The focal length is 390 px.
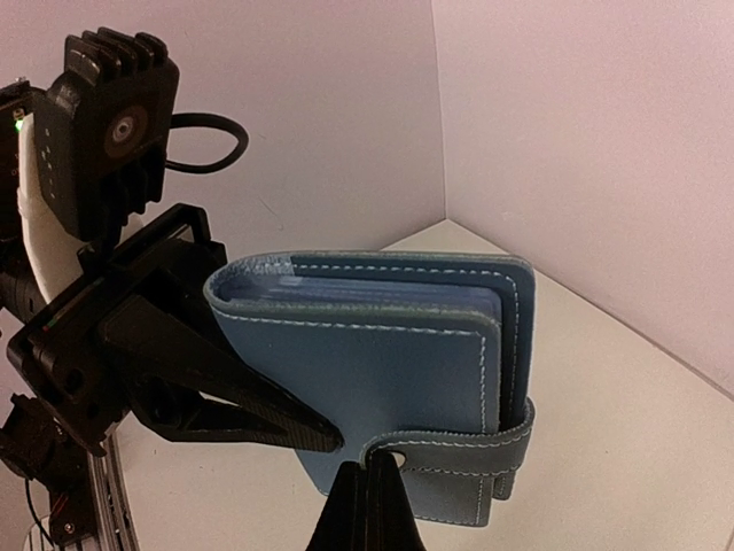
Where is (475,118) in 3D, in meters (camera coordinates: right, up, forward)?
(0.203, 0.275, 0.632)

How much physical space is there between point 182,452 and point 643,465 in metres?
0.56

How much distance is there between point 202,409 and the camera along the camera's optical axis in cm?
13.6

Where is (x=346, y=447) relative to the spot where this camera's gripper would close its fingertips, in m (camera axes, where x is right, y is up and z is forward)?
(-0.003, -0.003, 0.026)

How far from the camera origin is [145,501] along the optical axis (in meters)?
0.38

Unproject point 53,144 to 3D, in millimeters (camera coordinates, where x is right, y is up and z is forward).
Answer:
(-74, 32, 72)

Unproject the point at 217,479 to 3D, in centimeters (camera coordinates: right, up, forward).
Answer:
(-16.9, -24.1, 40.8)

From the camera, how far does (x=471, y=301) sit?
0.08 m

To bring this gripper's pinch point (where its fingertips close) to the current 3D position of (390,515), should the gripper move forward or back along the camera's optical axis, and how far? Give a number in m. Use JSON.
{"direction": "back", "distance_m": 0.026}

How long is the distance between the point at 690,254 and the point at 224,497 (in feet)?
2.13

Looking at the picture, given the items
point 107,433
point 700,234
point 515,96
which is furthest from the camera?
point 515,96

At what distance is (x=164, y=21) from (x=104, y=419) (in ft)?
1.60

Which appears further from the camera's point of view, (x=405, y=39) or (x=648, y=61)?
(x=405, y=39)

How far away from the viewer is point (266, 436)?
123mm

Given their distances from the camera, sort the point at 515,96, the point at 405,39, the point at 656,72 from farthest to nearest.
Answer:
the point at 405,39 → the point at 515,96 → the point at 656,72

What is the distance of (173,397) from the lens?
0.13 meters

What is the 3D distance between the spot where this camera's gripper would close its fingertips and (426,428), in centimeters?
2.3

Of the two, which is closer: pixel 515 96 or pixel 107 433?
pixel 107 433

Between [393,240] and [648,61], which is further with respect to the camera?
[393,240]

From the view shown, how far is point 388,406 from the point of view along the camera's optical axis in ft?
0.32

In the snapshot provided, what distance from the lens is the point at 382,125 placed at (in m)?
0.64

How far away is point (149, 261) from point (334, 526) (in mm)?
111

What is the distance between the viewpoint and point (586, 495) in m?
0.33

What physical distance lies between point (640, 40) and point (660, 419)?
459 mm

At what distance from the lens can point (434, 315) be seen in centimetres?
7.8

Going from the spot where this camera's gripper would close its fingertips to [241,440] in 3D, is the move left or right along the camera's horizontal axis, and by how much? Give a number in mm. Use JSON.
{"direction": "left", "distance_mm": 41}

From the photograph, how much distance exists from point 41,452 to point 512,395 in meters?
0.50
